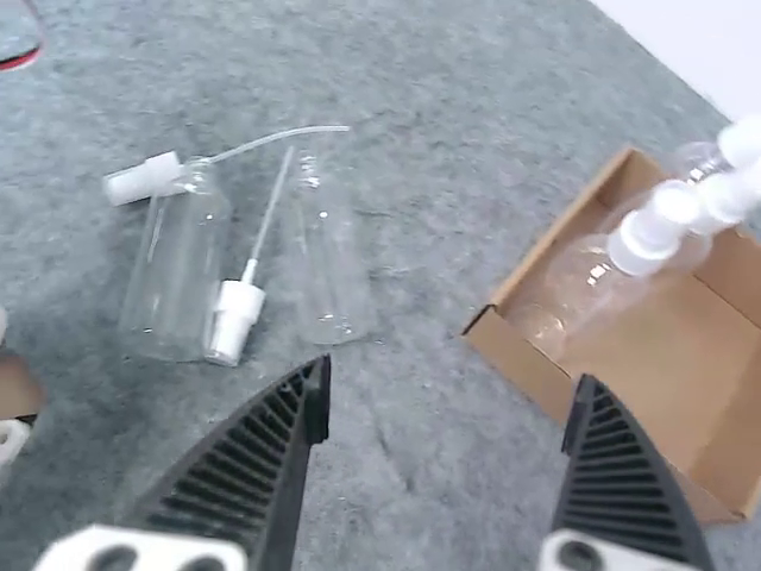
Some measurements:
1. How far off is the cardboard box at (680, 356) from the bottle at (168, 312)? (in centimeters) Digits only.
30.3
